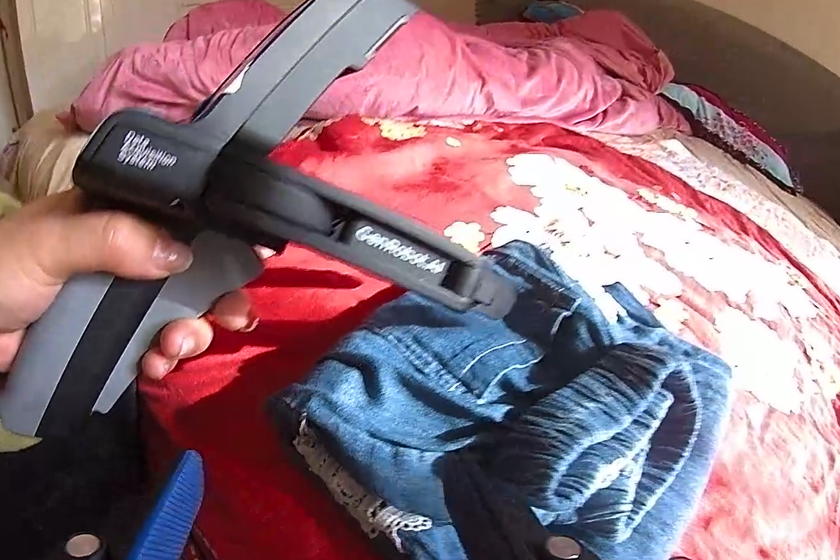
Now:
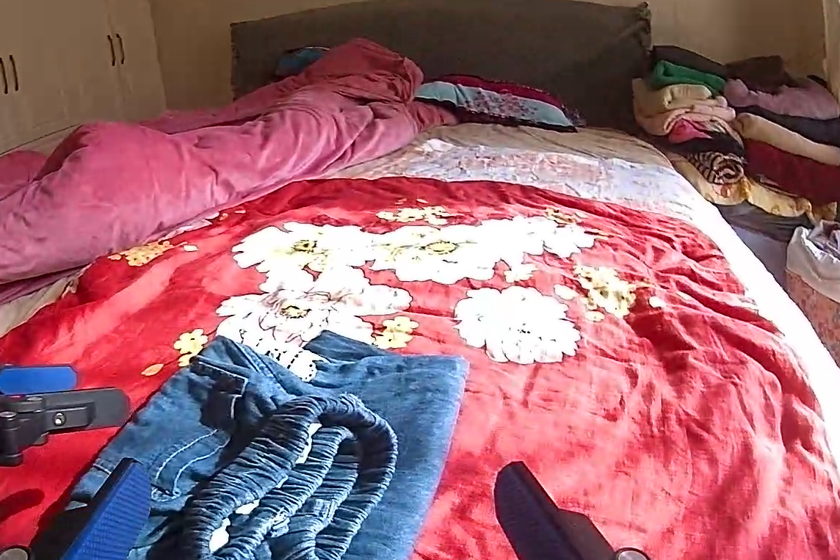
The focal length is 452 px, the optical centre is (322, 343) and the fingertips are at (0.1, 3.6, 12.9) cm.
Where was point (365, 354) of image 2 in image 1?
[653, 323]
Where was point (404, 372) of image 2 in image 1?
[691, 359]
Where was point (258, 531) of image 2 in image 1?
[596, 476]
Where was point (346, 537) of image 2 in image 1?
[639, 511]
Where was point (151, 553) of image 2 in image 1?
[441, 463]
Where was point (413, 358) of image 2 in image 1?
[698, 349]
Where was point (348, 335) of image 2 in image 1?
[637, 297]
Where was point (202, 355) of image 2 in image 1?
[510, 253]
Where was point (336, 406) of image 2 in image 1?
[681, 369]
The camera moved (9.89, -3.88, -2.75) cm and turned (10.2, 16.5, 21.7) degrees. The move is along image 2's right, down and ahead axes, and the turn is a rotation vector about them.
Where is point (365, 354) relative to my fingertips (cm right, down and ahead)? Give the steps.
In image 1: (653, 323)
Lens distortion: too large to triangulate
Depth by eye ~ 31.7 cm
Right of the camera = (x - centre x) * depth / focal length = (365 - 322) * 31.7 / 452 = 3.0 cm
Down from the camera = (y - centre y) * depth / focal length = (354 - 343) * 31.7 / 452 = 0.8 cm
Offset = (right, down, depth) - fingertips = (3.0, 0.8, 31.7) - (0.1, 3.6, 12.9) = (2.9, -2.8, 18.8) cm
Would the fingertips close on that exact spot? no
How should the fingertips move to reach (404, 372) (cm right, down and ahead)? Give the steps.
In image 1: (691, 359)
Lens distortion: too large to triangulate
Depth by eye ~ 28.6 cm
Right of the camera = (x - centre x) * depth / focal length = (404 - 322) * 28.6 / 452 = 5.2 cm
Down from the camera = (y - centre y) * depth / focal length = (372 - 343) * 28.6 / 452 = 1.8 cm
Offset = (right, down, depth) - fingertips = (5.2, 1.8, 28.6) - (0.1, 3.6, 12.9) = (5.1, -1.8, 15.7) cm
Would the fingertips close on that exact spot? no
